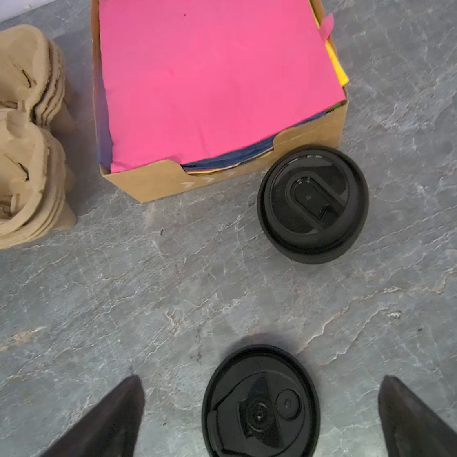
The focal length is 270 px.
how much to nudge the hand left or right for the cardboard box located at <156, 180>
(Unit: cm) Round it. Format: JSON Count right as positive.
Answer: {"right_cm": -9}
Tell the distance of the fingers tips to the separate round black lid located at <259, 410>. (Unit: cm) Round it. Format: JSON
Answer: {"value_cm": 15}
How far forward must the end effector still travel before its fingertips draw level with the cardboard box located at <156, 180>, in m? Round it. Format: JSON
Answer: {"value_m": 0.18}
